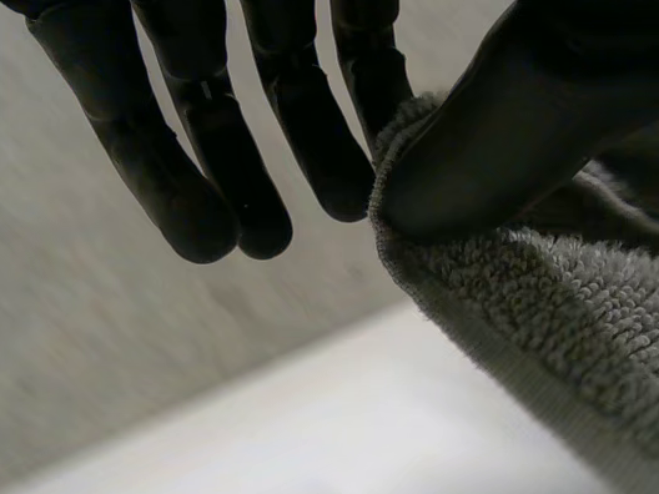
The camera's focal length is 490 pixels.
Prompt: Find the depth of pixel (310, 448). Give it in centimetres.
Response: about 35.8 cm

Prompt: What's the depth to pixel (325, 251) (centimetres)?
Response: about 68.3 cm

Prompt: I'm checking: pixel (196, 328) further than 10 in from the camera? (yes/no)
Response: yes

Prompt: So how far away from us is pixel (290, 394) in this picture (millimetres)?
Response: about 490 mm

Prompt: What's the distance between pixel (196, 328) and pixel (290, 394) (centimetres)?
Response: about 17.7 cm

